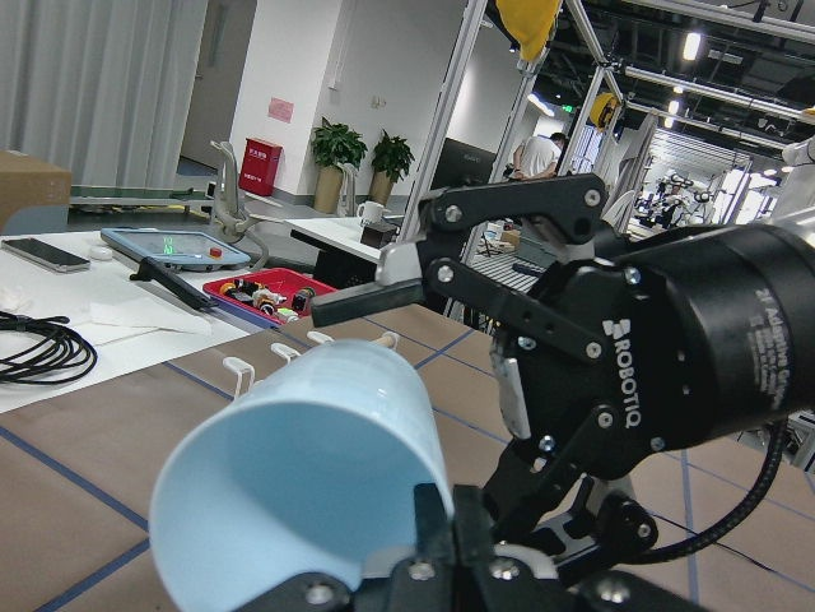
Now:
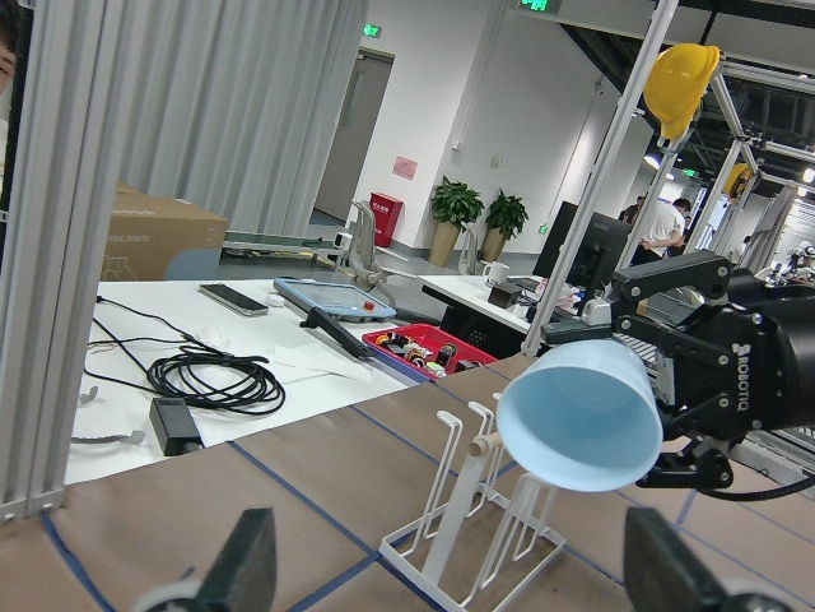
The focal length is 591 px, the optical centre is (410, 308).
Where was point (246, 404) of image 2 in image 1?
[42, 373]
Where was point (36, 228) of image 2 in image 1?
out of view
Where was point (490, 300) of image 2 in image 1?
[363, 240]
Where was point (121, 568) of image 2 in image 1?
out of view
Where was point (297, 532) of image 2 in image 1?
[56, 520]
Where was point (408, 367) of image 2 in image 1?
[255, 316]
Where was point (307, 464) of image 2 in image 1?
[89, 436]
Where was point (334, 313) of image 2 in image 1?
[173, 262]
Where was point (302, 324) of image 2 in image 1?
[132, 277]
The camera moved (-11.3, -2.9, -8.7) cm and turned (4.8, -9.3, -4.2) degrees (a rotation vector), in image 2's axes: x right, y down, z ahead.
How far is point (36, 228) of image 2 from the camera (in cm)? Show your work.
Same point in image 1: out of view, so can't triangulate
Estimated depth ≈ 41.4 cm
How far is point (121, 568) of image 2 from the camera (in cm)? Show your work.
Same point in image 1: out of view, so can't triangulate
Estimated depth ≈ 49.9 cm
